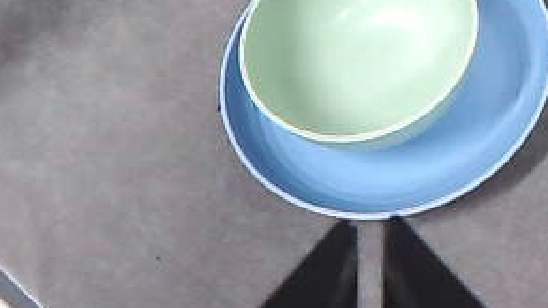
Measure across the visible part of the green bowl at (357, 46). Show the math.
Physical size ≈ 13.1 cm
Opposite edges: (250, 10), (468, 65)
Size in pixels = √((468 − 250)² + (65 − 10)²) = 225 px
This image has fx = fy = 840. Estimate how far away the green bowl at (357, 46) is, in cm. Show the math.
Distance = focal length × physical size / size in pixels = 840 × 13.1 / 225 = 48.9 cm
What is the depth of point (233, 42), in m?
0.534
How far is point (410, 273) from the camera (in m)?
0.102
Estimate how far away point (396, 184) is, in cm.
46.7
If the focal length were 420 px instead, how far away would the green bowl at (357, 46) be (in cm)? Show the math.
Distance = focal length × physical size / size in pixels = 420 × 13.1 / 225 = 24.5 cm
